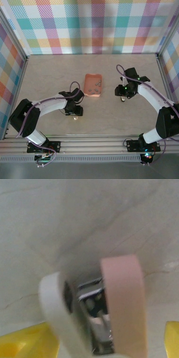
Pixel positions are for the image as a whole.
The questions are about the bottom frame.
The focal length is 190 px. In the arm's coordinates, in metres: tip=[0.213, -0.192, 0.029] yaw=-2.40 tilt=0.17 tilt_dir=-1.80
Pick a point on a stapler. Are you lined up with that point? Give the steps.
Stapler: at (120, 307)
Going straight down, the gripper lands at: (112, 331)
Error right in the picture ~ 0.002 m
Error up in the picture ~ 0.021 m
Picture right, in the arm's axes = (cos(yaw), sin(yaw)) = (cos(-2.40), sin(-2.40)) = (-0.737, -0.675)
Picture up, in the arm's axes = (-sin(yaw), cos(yaw)) = (0.675, -0.737)
Move = error right * picture right + error up * picture up = 0.002 * (-0.737, -0.675) + 0.021 * (0.675, -0.737) = (0.013, -0.017) m
Goal = tip + move = (0.213, -0.192) + (0.013, -0.017) = (0.226, -0.209) m
Length of the move = sqrt(0.013**2 + (-0.017)**2) = 0.021 m
Lined up (within 0.02 m)? 0.021 >= 0.02, so no
